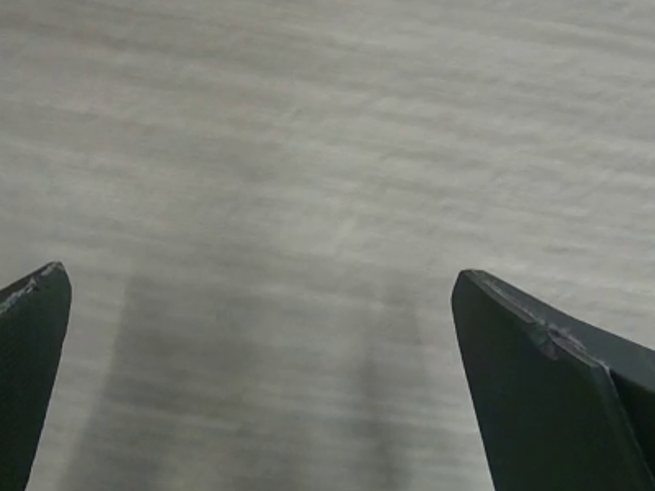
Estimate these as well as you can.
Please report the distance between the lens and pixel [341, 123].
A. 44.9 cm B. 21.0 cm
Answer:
B
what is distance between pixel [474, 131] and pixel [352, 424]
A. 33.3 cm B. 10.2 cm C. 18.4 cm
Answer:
B
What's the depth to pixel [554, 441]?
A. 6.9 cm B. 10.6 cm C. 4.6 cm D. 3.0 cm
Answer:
B
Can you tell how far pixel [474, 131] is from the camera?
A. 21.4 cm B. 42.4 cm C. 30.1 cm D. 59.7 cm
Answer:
A
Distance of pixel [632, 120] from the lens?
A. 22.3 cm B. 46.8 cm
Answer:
A
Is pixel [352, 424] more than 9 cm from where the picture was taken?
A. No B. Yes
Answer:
B
